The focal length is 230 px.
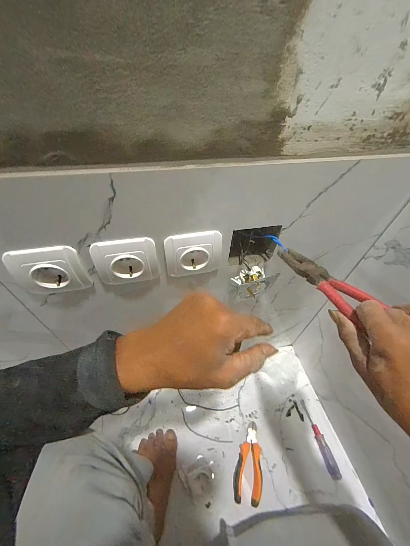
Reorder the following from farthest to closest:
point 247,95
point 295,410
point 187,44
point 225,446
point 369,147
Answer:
point 295,410 > point 225,446 > point 369,147 > point 247,95 > point 187,44

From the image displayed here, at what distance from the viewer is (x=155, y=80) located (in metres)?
0.187

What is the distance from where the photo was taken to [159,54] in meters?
0.177

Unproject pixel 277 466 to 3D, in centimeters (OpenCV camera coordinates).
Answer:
(17.5, 46.5, 54.4)

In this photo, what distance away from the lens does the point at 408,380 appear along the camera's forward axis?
19.2 cm

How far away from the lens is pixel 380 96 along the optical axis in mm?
245

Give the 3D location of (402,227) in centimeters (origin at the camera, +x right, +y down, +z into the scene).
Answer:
(31.1, -7.2, 35.6)

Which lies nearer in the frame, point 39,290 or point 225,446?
point 39,290

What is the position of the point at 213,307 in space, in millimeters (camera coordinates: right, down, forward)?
(7, 31, 201)

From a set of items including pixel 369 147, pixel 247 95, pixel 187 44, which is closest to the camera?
pixel 187 44

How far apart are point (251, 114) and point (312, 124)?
0.075 meters

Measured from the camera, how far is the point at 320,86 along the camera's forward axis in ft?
0.722

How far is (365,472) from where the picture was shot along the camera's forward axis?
535mm

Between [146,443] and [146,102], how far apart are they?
2.234 feet

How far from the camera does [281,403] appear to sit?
2.093 ft

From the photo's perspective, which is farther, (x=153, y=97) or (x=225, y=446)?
(x=225, y=446)

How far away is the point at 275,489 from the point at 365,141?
2.300ft

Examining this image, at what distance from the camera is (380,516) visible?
0.494 m

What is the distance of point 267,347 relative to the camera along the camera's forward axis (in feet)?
0.741

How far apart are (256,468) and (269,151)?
26.00 inches

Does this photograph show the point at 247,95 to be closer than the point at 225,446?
Yes

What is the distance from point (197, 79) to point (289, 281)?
0.354 metres

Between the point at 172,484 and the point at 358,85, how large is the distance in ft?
2.474
